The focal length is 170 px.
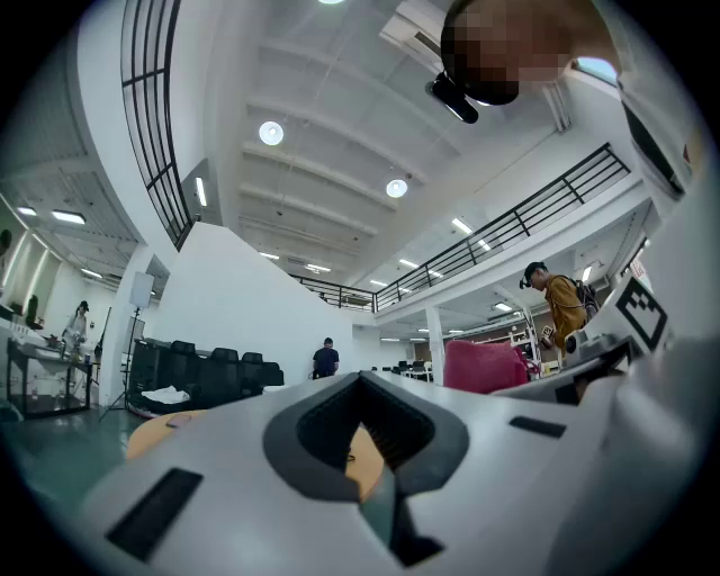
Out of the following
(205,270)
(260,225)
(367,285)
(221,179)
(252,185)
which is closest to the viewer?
(205,270)

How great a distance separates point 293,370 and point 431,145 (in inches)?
274.91

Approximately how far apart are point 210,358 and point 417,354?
9.30m

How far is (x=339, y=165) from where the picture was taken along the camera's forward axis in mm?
4744

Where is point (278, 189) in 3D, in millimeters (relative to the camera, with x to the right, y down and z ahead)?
(-2917, -3556, 5263)

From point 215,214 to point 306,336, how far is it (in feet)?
17.02

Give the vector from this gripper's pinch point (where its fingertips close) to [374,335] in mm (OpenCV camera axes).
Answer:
(620, 2037, 7167)

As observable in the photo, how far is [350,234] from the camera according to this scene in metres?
7.58

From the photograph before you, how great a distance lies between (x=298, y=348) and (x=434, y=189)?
6320 mm

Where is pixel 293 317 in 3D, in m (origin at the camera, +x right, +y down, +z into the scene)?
(-1.428, 0.634, 3.473)

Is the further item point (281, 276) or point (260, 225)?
point (260, 225)

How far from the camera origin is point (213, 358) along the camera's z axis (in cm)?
164.9

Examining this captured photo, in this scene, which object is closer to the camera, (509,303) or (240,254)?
(240,254)

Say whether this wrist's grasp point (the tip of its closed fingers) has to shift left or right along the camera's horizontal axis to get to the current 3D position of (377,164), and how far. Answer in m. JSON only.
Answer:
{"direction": "right", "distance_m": 0.557}

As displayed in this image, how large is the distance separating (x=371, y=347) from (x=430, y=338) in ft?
10.97

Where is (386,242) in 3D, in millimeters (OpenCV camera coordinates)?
(1175, -2026, 7283)

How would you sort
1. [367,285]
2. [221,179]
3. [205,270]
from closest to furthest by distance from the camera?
[205,270] < [221,179] < [367,285]

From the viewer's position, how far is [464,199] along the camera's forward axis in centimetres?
437.8

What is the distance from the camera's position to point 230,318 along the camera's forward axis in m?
2.75

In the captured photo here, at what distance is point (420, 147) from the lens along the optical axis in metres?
4.13

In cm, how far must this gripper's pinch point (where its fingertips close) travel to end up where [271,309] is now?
367.7

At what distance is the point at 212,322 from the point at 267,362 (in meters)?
1.31

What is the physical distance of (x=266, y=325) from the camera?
310.4cm

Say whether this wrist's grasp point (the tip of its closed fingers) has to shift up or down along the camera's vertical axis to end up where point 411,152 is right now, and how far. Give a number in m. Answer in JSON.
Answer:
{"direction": "up", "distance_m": 4.230}

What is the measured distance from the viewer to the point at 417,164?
463.3 centimetres

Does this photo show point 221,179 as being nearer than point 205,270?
No

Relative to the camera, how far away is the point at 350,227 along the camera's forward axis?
283.22 inches
